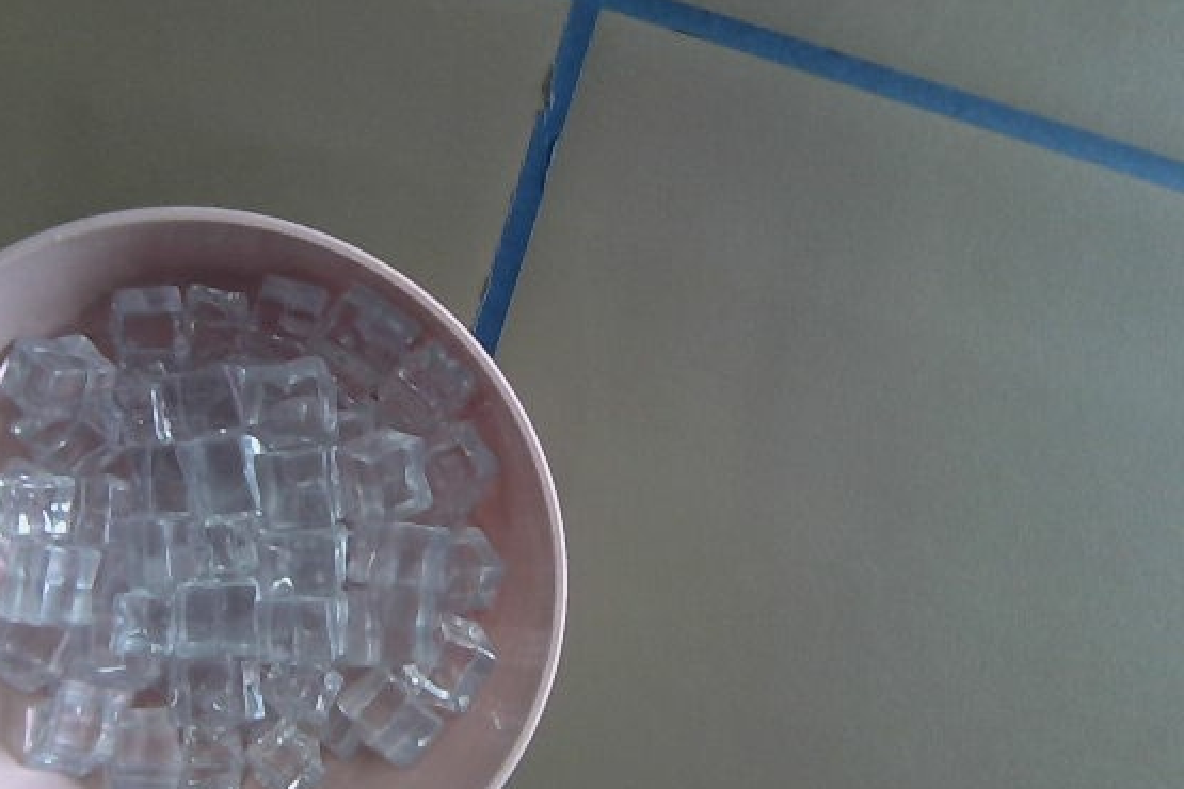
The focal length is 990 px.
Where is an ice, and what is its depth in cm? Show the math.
Position in the image: (380, 702)
Edge pixels: (354, 680), (421, 752)
Apparent span = √((421 - 354)² + (752 - 680)²) = 98 px
Physical span ≈ 3.1 cm
Distance from the camera = focal length × physical span / apparent span = 990 × 3.1 / 98 = 31.3 cm
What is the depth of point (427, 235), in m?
0.353
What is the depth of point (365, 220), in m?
0.352
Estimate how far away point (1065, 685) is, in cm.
37.2
